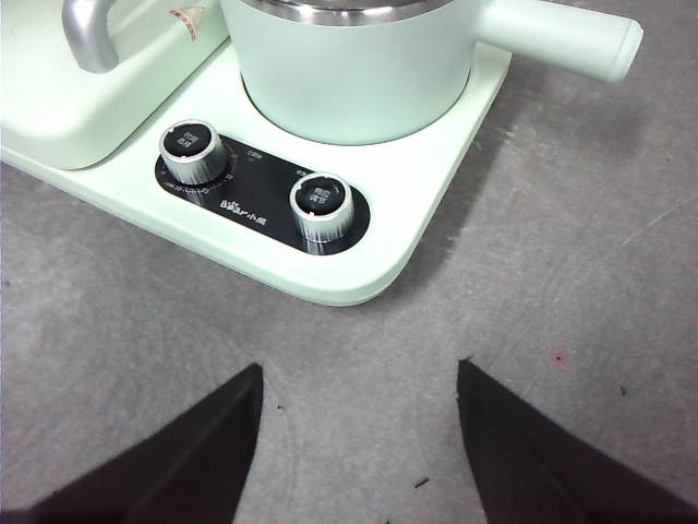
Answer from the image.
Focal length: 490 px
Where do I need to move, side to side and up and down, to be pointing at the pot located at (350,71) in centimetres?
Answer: left 0.4; up 7.1
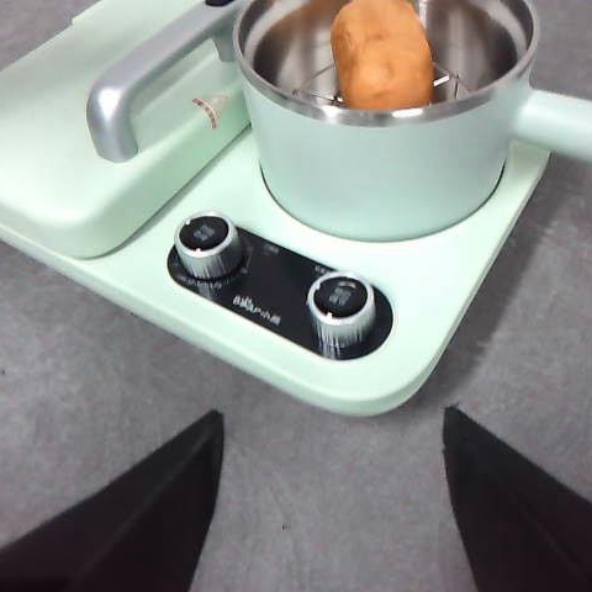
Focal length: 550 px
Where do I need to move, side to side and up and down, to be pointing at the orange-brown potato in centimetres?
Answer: right 2.6; up 8.5
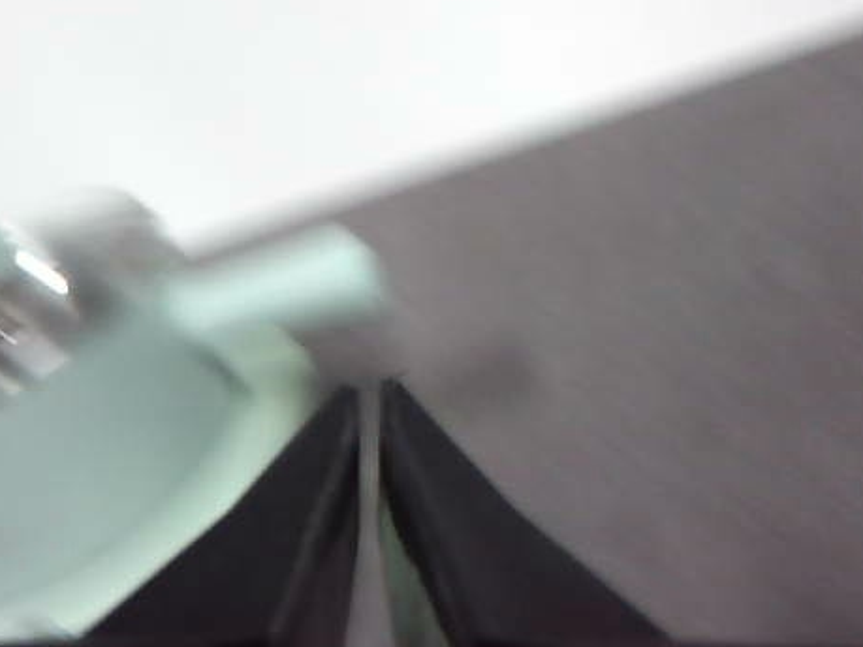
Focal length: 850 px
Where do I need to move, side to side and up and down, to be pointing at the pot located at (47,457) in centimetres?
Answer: left 11.4; down 12.2
